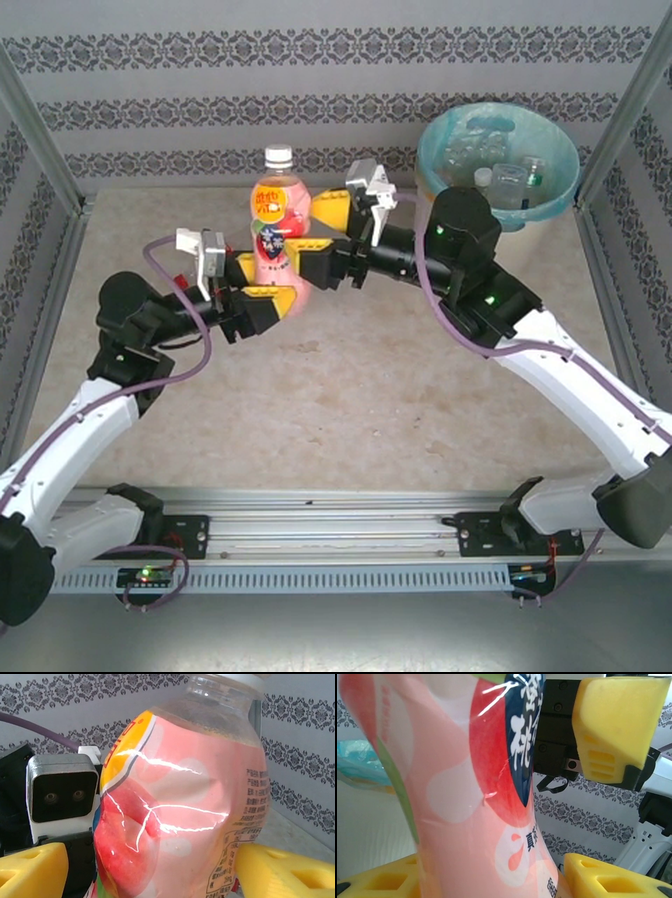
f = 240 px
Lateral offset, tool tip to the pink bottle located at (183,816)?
Approximately 0.9 centimetres to the right.
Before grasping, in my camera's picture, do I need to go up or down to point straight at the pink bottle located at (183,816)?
Up from the camera's view.
